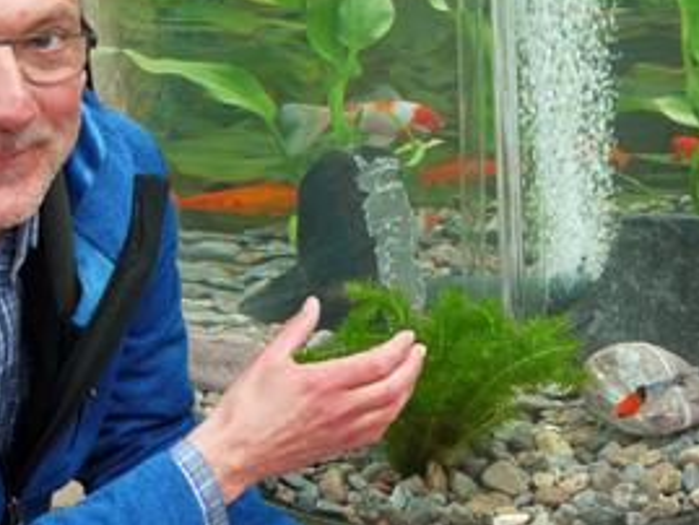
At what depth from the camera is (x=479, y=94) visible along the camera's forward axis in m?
2.13

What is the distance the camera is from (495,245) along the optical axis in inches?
88.9

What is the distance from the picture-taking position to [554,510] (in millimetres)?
1887

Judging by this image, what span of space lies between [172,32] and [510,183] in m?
0.57

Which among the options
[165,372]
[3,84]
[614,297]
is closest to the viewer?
[3,84]

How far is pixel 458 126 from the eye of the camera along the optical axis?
2.15 meters

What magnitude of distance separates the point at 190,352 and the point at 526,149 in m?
0.63

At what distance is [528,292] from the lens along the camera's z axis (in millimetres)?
2261

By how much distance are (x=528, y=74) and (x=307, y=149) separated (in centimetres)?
37

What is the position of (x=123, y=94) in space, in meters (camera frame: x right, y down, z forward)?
(-0.37, -0.28, 2.38)

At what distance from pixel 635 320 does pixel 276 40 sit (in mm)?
694

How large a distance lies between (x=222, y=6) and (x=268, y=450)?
940 mm

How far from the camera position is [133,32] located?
7.46 feet

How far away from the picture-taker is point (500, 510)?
189 centimetres

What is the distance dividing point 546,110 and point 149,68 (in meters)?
0.63

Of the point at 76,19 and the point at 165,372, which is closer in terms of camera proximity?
the point at 76,19

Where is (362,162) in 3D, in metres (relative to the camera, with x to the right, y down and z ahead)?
(0.02, -0.15, 2.19)

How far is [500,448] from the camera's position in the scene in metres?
2.00

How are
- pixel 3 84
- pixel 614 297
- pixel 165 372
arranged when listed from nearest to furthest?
pixel 3 84 → pixel 165 372 → pixel 614 297

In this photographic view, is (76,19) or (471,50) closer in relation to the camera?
(76,19)

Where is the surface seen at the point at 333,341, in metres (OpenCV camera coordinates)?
(-0.02, 0.11, 1.92)

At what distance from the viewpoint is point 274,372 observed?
1.44 metres

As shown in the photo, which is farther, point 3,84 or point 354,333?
point 354,333
